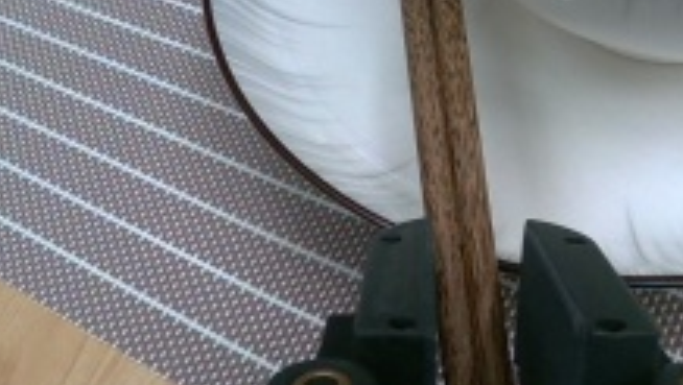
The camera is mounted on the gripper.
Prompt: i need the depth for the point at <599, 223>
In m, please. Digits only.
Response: 0.130

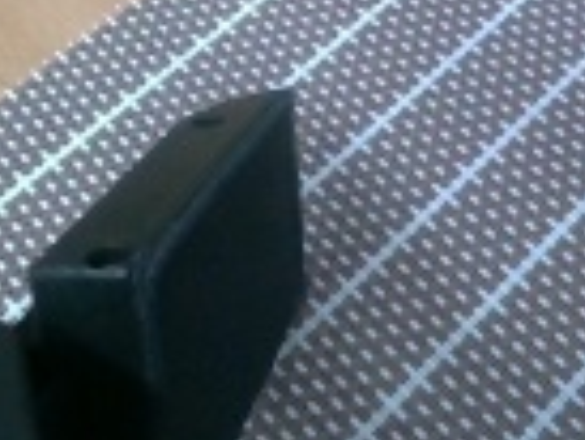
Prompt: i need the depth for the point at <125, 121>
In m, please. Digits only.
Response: 0.122

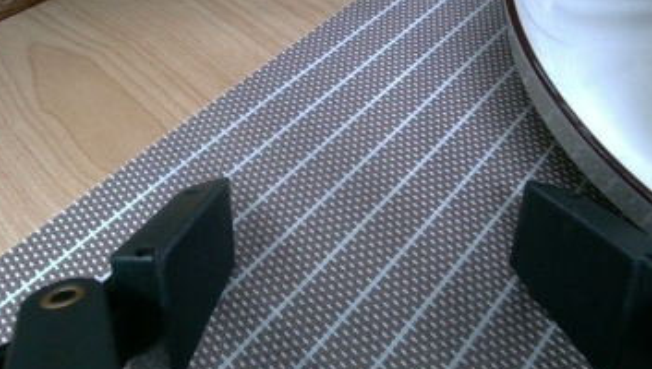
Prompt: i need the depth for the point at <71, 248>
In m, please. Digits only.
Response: 0.107

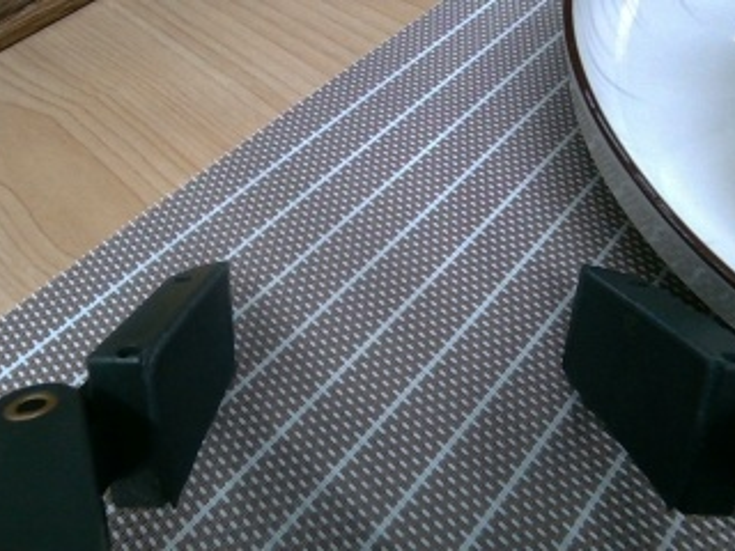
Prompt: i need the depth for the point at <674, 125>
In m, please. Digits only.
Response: 0.127

